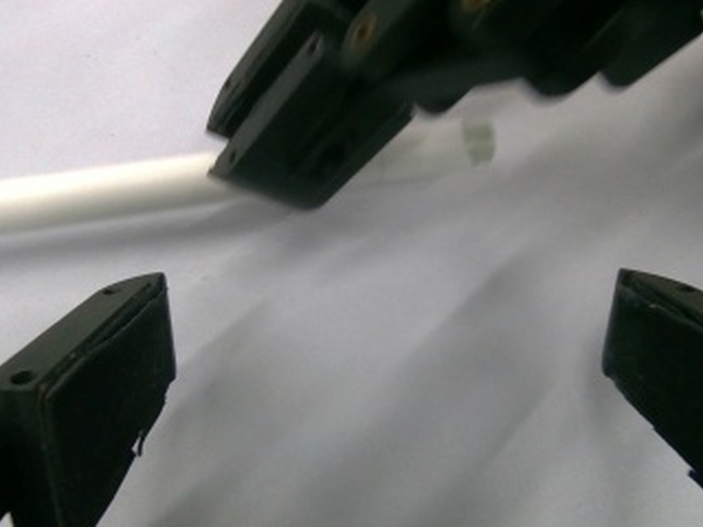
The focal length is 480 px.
> Need to know the nearer one: pixel column 117, row 137 or the pen at column 38, row 203.
Going with the pen at column 38, row 203.
> how far away is pixel column 240, row 473 from the pen at column 38, row 203
Straight line: 0.073 m.
> Is pixel column 242, row 391 at a shallower depth than pixel column 458, row 69? Reply YES or NO.
NO
> Pixel column 302, row 38 is how far from the camera?
Roughly 0.097 m from the viewpoint.
> Which is further into the scene, pixel column 88, row 117 or pixel column 488, row 141?
Pixel column 88, row 117 sits farther back.
> Estimate how far from the lens pixel column 240, row 473 is.
I'd estimate 0.104 m.
